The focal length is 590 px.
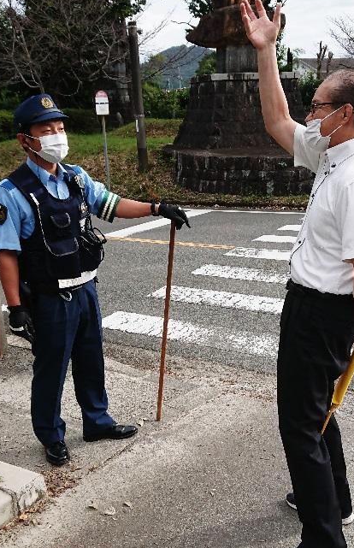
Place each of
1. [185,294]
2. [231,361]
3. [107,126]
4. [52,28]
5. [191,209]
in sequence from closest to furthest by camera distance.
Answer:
[231,361], [185,294], [191,209], [52,28], [107,126]

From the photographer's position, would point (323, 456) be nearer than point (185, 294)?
Yes

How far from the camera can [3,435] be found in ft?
12.9

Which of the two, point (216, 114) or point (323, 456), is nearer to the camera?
point (323, 456)

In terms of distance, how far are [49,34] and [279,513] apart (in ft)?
78.7

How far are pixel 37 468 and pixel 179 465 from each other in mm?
853

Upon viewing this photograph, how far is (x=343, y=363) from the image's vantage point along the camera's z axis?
8.39 feet

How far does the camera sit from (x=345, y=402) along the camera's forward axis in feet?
14.7

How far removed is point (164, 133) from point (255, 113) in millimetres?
8702

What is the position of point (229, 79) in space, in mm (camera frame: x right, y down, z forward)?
(1424, -5278, 15888)

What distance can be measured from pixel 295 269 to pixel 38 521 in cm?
187

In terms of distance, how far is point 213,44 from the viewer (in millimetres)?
16273

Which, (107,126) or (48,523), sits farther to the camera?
(107,126)

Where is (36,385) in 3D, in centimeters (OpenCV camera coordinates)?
(-84, 66, 352)

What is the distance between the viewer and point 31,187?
3.24m

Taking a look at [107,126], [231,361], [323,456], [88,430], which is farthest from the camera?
[107,126]

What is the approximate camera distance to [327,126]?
243 cm

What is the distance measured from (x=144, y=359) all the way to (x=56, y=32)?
72.0 feet

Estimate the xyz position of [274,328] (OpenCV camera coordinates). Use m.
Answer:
(1.01, 0.57, 6.09)

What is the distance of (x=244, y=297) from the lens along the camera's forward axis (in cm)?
703

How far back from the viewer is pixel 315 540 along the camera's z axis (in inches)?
103

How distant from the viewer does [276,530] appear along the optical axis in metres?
2.97

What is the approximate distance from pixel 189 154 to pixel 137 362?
10951 mm
